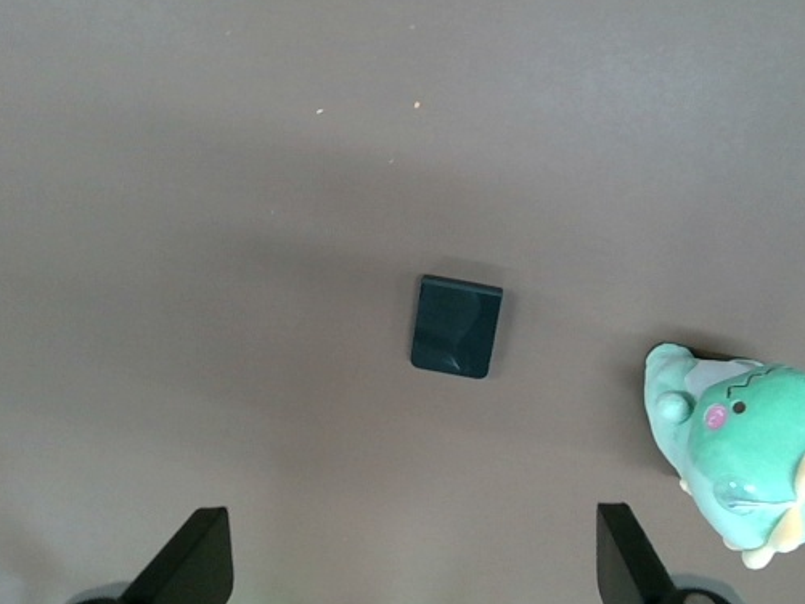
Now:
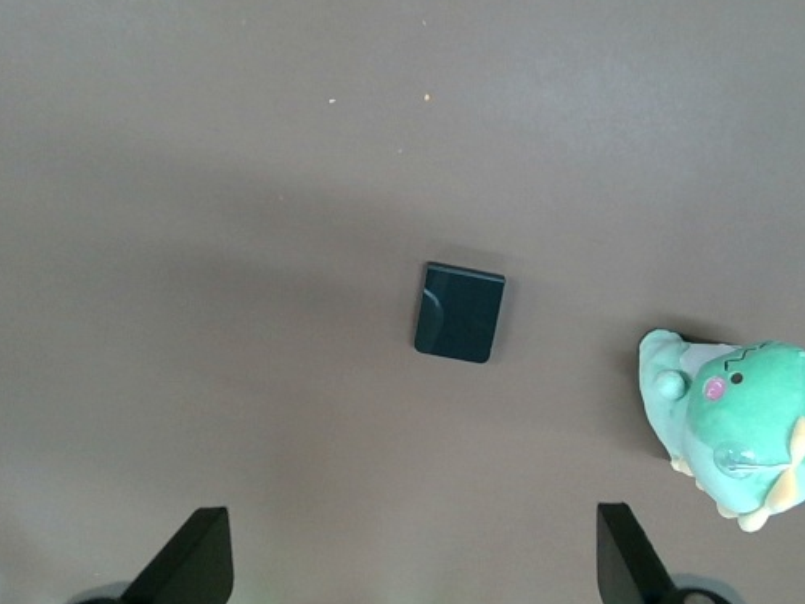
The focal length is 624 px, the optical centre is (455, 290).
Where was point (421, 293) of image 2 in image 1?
[416, 307]
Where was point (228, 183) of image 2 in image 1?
[219, 197]
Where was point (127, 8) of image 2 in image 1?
[110, 21]
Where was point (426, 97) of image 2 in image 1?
[416, 104]
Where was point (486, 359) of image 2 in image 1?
[484, 374]
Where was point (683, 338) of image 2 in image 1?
[692, 352]
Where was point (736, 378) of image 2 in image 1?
[739, 407]
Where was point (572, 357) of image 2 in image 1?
[575, 371]
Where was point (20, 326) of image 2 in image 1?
[24, 341]
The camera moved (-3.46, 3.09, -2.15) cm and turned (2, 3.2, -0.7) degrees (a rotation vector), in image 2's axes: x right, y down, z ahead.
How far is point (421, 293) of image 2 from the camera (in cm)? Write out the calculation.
Same point in image 1: (416, 307)
Lens distortion: small
Without the rotation = (416, 307) rotated by (-2, -3.2, 0.7) degrees = (380, 328)
Shift in x = 380 - 421 = -41 px
Pixels from centre = 380 - 455 = -75 px
Depth = (focal length * move right - pixels from centre * move ahead) / shift = (624 * (-3.46) - (-75) * (-2.15)) / (-41) = (-2159.04 - 161.25) / (-41) = -2320.29 / (-41) = 56.6 cm
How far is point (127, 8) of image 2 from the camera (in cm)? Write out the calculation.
Same point in image 1: (110, 21)
Lens distortion: small
Without the rotation = (110, 21) rotated by (-2, -3.2, 0.7) degrees = (72, 34)
Shift in x = 72 - 127 = -55 px
Pixels from centre = 72 - 455 = -383 px
Depth = (focal length * move right - pixels from centre * move ahead) / shift = (624 * (-3.46) - (-383) * (-2.15)) / (-55) = (-2159.04 - 823.45) / (-55) = -2982.49 / (-55) = 54.2 cm
